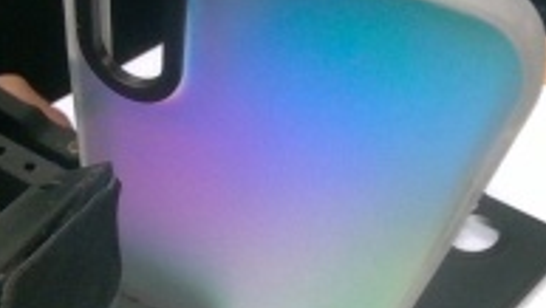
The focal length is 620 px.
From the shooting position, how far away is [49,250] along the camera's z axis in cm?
7.3

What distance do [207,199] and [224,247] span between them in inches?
0.59

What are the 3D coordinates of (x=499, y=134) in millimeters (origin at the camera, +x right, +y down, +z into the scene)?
(40, -4, 108)

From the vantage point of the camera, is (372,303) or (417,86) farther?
(372,303)

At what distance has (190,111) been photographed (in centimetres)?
12.6

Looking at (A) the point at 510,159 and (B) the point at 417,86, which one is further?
(A) the point at 510,159

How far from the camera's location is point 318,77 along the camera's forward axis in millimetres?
112

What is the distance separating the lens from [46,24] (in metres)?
1.139

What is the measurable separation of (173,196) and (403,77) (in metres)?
0.062

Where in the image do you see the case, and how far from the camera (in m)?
(306,179), 0.127 m

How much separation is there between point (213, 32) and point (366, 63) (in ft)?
0.093

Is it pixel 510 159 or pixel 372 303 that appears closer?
pixel 372 303

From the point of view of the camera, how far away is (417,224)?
0.125m

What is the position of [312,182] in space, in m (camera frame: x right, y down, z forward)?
(0.008, 0.006, 0.127)

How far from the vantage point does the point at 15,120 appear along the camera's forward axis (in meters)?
0.190

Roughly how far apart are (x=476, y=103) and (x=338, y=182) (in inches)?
1.30

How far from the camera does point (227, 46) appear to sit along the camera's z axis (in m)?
0.114

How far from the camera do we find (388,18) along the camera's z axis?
0.331 ft
